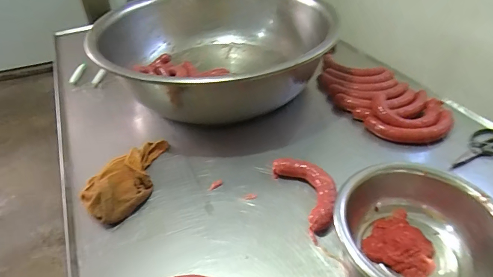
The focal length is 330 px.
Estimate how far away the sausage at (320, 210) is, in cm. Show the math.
Opposite edges: (280, 158), (324, 232)
Physical size ≈ 19.4 cm
Size in pixels = √((324 - 280)² + (232 - 158)²) = 86 px
Distance = focal length × physical size / size in pixels = 330 × 19.4 / 86 = 74.4 cm
